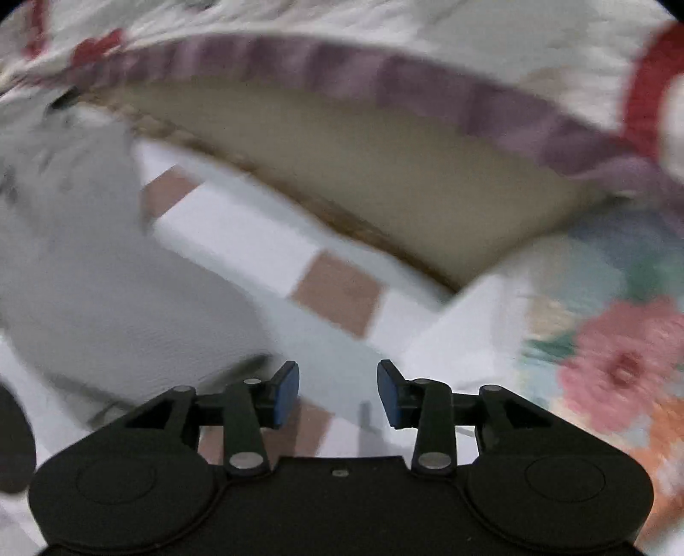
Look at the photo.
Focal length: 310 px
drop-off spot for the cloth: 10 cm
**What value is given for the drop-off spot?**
The drop-off spot is given as 10 cm.

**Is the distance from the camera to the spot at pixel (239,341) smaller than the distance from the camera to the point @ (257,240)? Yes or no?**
Yes.

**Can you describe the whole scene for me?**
A black two-fingered gripper with blue-grey fingertips reaches in from the bottom of the view. Beyond it lie a grey piece of fabric, a surface with brown and white checks, and a beige area edged by a quilt-like cloth with purple trim. On the right there is a colourful floral fabric with a large pink flower.

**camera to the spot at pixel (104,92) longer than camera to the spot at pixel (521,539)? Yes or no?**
Yes.

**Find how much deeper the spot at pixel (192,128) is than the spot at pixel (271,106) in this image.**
~5.2 centimeters.

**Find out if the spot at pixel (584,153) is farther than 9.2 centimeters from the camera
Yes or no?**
Yes.

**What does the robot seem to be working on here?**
Probably handling a grey cloth

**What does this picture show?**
It shows an open black gripper above a checked surface, surrounded by grey, floral and purple-trimmed fabrics.

